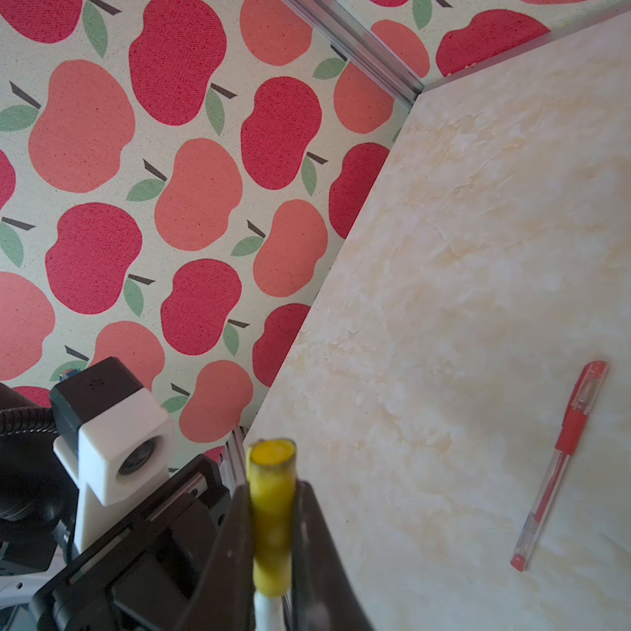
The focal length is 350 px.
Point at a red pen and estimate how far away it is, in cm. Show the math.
Location: (593, 373)
Endpoints: (514, 567), (598, 360)
Span in pixels = √((598 − 514)² + (567 − 360)²) = 223 px
True span ≈ 15.3 cm
Depth = focal length × true span ÷ span in pixels = 350 × 15.3 ÷ 223 = 24.0 cm
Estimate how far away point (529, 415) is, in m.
0.28
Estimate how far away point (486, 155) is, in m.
0.44
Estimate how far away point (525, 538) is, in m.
0.26
